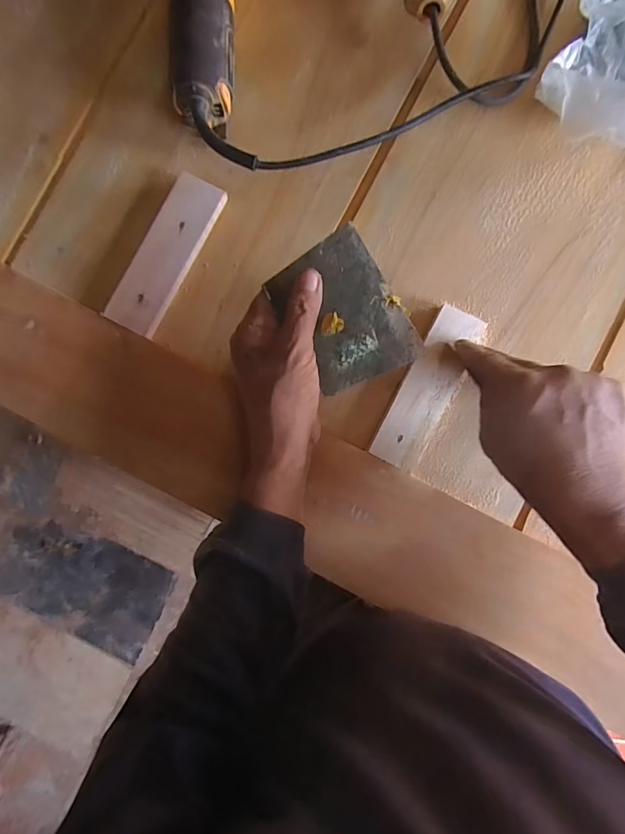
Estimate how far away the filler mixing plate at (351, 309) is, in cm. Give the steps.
Edges: (315, 244), (390, 372)
Real size ≈ 11.8 cm
Size in pixels = √((390 − 315)² + (372 − 244)²) = 148 px
Focal length ≈ 430 px
Distance = focal length × real size / size in pixels = 430 × 11.8 / 148 = 34.3 cm
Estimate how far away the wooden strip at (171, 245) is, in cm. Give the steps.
Edges: (206, 181), (125, 328)
Real size ≈ 15.3 cm
Size in pixels = √((206 − 125)² + (328 − 181)²) = 168 px
Distance = focal length × real size / size in pixels = 430 × 15.3 / 168 = 39.2 cm
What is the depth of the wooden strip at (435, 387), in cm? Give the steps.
Edges: (467, 312), (389, 463)
Real size ≈ 15.1 cm
Size in pixels = √((467 − 389)² + (463 − 312)²) = 170 px
Distance = focal length × real size / size in pixels = 430 × 15.1 / 170 = 38.2 cm
